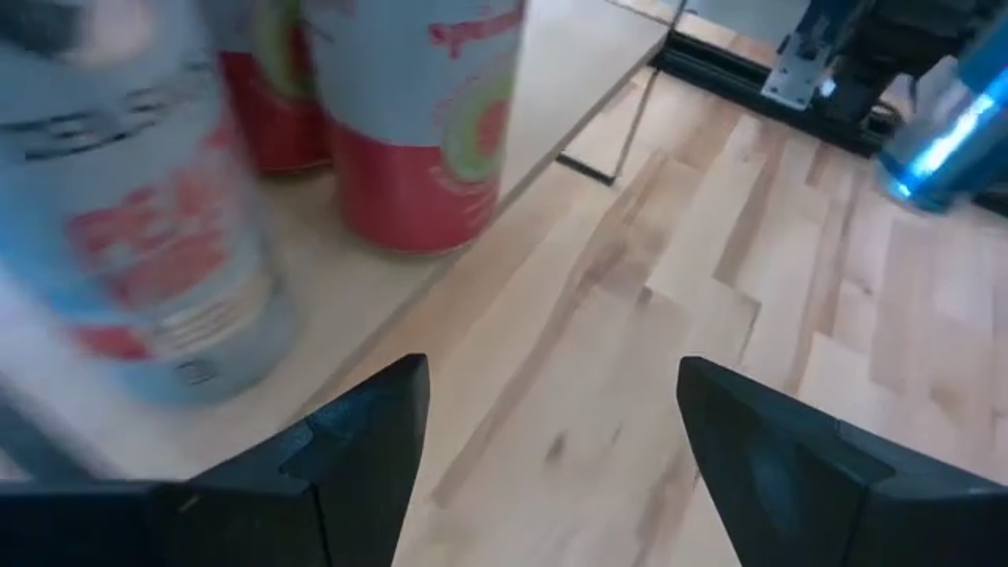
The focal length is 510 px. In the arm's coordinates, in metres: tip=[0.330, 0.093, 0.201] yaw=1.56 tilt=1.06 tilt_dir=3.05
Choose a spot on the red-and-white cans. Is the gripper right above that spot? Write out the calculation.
Red-and-white cans: at (419, 128)
Spot straight below the gripper: below the image
Offset right in the image ≈ -0.037 m
Offset up in the image ≈ 0.076 m
Image right, in the arm's axes = (cos(yaw), sin(yaw)) = (cos(1.56), sin(1.56)) = (0.011, 1.000)
Image up, in the arm's axes = (-sin(yaw), cos(yaw)) = (-1.000, 0.011)
Move = offset right × image right + offset up × image up = -0.037 × (0.011, 1.000) + 0.076 × (-1.000, 0.011) = (-0.076, -0.036) m
Target = tip + move = (0.330, 0.093) + (-0.076, -0.036) = (0.254, 0.057) m
Length of the move = √((-0.076)² + (-0.036)²) = 0.084 m
Lined up (within 0.02 m)? 0.084 ≥ 0.02, so no
